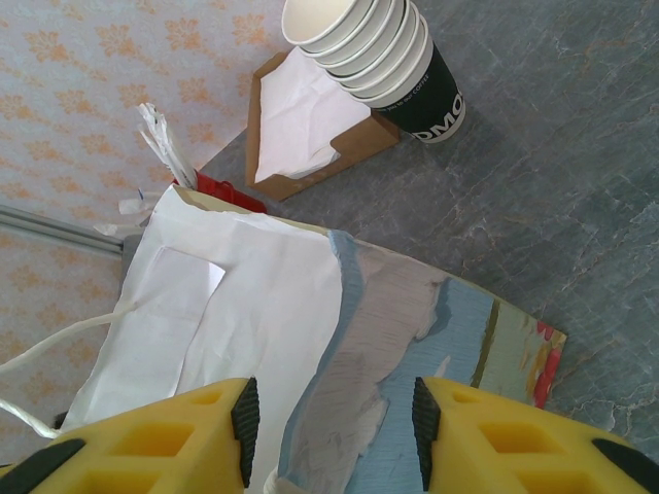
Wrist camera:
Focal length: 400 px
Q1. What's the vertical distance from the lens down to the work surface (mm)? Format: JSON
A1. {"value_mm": 342}

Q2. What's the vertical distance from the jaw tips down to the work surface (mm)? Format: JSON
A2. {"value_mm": 266}

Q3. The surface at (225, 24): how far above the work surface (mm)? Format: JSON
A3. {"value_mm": 127}

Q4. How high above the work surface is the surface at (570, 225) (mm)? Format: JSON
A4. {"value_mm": 0}

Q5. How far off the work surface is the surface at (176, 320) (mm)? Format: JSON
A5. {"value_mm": 248}

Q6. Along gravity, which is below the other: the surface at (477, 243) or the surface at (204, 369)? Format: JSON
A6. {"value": "surface at (477, 243)"}

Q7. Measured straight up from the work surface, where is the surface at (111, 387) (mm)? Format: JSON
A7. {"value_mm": 256}

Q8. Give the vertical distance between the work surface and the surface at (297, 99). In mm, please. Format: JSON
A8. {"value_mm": 43}

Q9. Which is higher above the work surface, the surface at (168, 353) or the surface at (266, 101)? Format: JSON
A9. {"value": "surface at (168, 353)"}

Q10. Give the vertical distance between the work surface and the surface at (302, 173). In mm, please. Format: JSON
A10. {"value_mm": 36}

